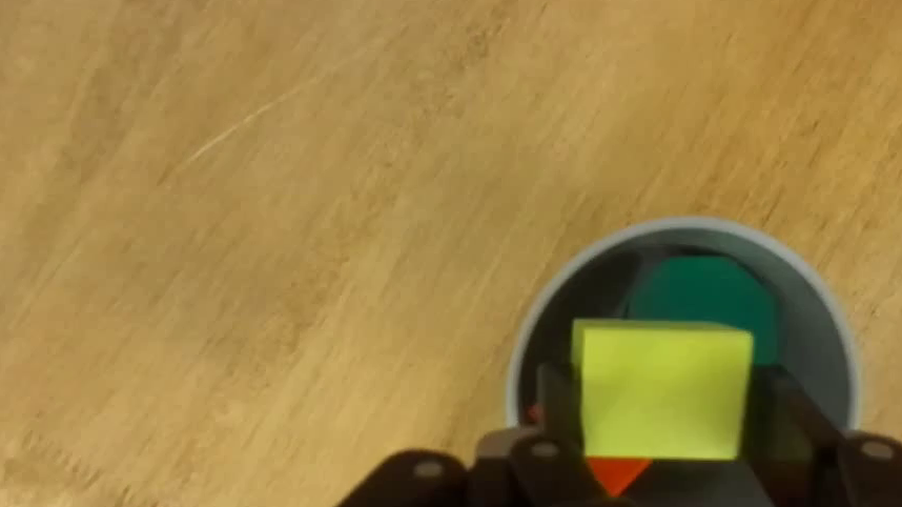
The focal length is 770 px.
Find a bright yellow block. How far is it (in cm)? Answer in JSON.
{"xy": [665, 371], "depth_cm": 16.1}
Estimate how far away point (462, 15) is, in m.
0.23
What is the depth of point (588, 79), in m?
0.23
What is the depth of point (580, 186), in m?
0.24
